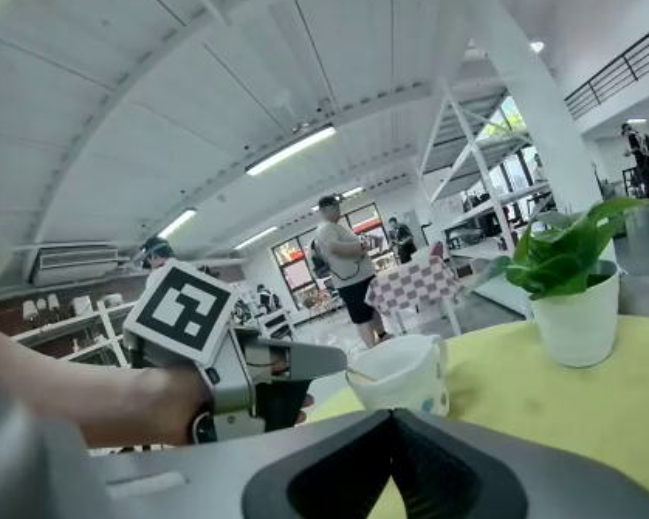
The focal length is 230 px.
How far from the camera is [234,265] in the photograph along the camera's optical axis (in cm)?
521.1

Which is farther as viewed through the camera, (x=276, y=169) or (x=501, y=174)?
(x=501, y=174)

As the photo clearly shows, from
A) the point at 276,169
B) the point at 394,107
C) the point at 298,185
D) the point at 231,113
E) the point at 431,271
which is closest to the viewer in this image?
the point at 431,271

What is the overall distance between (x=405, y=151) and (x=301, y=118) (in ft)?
7.958

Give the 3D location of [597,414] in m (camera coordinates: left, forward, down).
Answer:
(-0.204, 0.075, 0.117)

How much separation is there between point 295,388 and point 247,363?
55 mm

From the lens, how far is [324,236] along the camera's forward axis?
1.986 meters

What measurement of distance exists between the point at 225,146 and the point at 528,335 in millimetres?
3283

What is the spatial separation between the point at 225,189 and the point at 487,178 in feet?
11.528

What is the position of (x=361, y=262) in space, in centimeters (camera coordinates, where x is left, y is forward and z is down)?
(-31.4, 200.2, 2.3)

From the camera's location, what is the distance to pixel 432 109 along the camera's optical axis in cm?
275.5

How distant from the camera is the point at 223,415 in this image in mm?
137

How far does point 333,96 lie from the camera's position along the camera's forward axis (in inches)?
98.15

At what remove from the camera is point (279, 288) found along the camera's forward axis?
4930mm

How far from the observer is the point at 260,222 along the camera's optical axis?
16.177 feet

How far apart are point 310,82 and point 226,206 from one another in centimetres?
270.9

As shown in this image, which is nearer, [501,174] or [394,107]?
[394,107]

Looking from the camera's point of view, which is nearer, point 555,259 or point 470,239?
point 555,259

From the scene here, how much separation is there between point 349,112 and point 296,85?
2.752 feet

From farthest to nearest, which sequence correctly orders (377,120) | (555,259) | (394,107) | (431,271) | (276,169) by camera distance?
1. (276,169)
2. (377,120)
3. (394,107)
4. (431,271)
5. (555,259)

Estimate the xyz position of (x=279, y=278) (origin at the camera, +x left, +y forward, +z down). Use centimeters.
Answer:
(92.4, 492.2, 36.8)

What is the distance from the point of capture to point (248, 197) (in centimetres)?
428.4

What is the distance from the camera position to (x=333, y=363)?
20.7 centimetres
